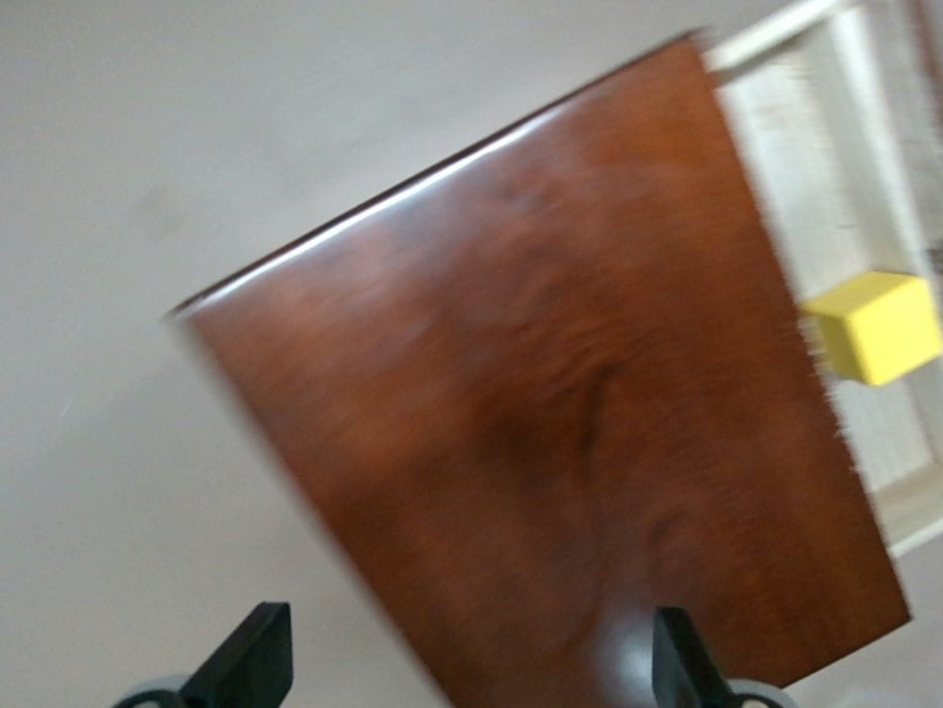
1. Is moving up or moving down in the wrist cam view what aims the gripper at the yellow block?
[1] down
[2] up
[2]
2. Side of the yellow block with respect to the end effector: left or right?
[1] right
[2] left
[1]
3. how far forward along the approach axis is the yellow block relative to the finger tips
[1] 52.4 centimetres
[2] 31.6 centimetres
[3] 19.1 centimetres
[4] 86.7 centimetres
[3]
